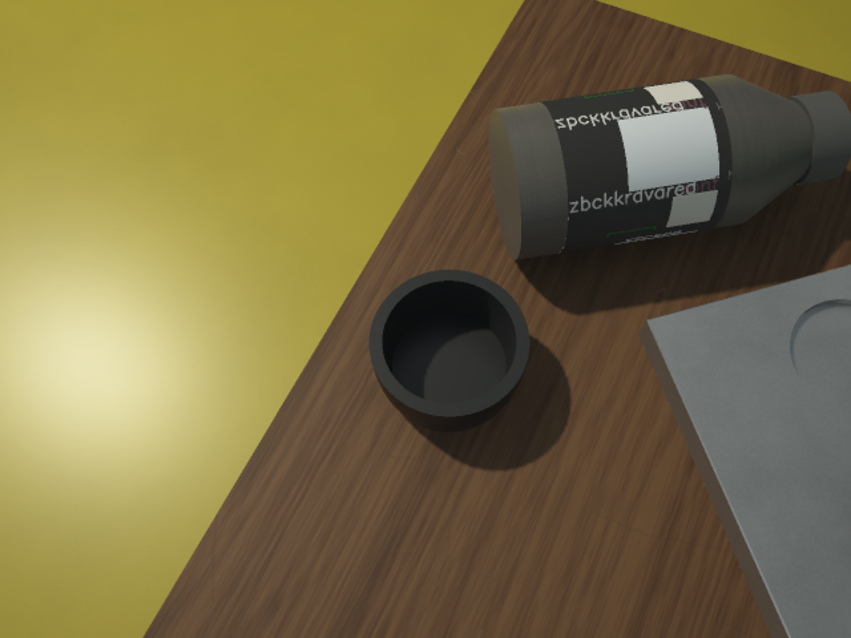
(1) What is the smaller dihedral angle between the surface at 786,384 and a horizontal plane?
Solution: 0 deg.
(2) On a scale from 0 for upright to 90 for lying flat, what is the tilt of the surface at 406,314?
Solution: 5 deg.
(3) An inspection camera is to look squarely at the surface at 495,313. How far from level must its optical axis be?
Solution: 4 deg.
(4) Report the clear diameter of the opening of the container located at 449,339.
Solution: 4.2 cm.
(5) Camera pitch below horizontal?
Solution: 65 deg.
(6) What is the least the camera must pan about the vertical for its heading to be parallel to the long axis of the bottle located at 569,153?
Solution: 84 deg.
